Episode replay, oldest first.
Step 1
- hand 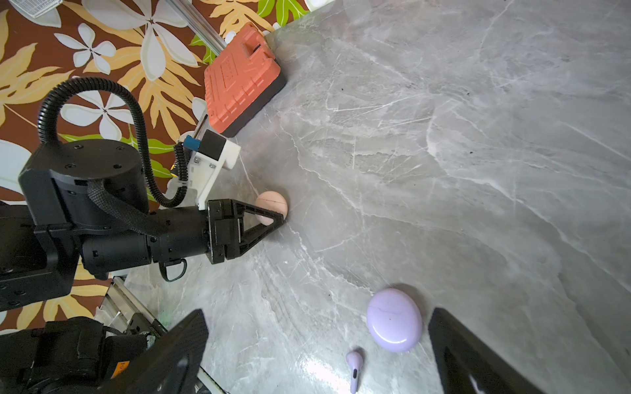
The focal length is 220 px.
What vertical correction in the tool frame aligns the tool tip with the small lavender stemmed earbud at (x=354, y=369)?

Down by 14 cm

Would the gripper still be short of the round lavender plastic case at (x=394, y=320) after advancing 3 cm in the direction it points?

Yes

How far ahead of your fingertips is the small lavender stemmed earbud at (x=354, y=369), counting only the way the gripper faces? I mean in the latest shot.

6 cm

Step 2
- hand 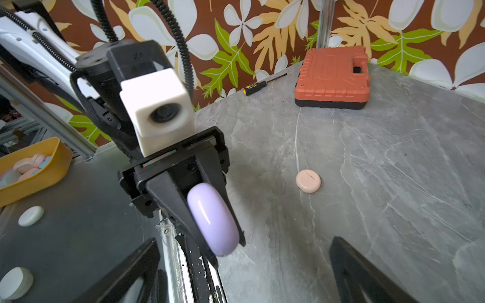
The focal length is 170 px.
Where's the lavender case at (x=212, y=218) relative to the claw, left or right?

Left

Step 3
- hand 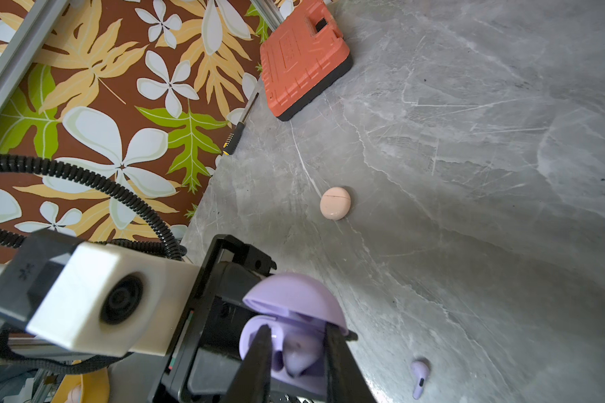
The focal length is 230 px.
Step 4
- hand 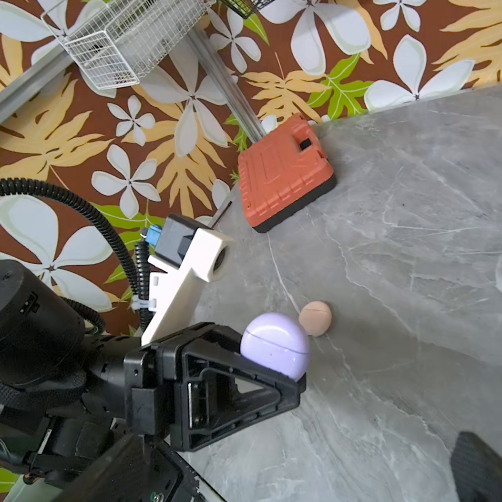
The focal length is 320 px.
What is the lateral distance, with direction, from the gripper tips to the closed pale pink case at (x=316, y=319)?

Right by 3 cm

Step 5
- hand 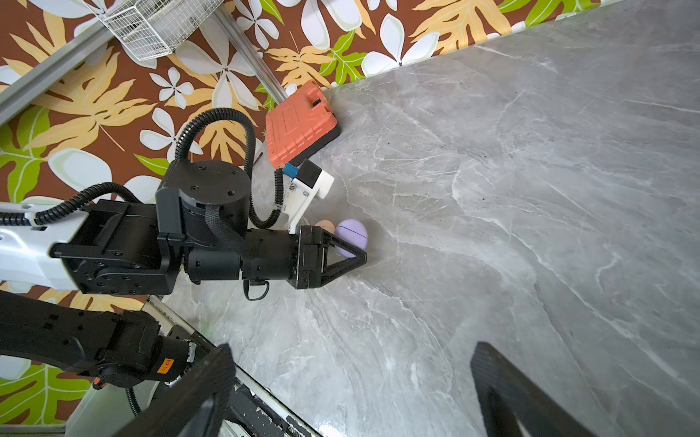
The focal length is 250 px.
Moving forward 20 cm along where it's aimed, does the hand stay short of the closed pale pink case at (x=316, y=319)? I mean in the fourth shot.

Yes

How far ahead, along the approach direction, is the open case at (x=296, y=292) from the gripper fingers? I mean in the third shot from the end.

1 cm

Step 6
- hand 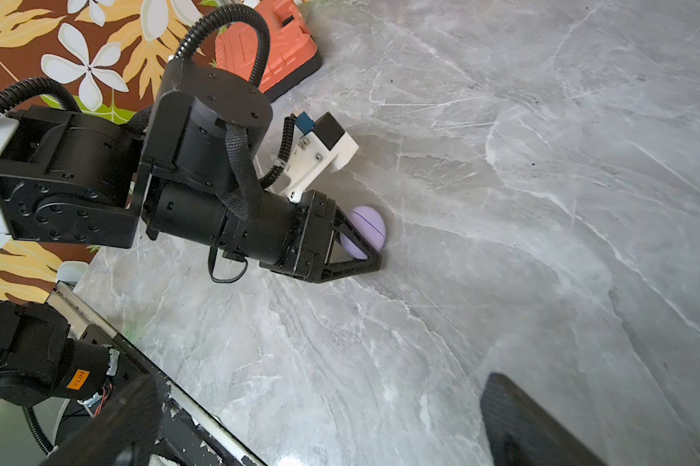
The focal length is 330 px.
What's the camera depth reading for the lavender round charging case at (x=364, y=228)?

34 cm

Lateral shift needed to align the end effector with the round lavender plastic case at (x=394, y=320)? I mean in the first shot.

Right by 7 cm

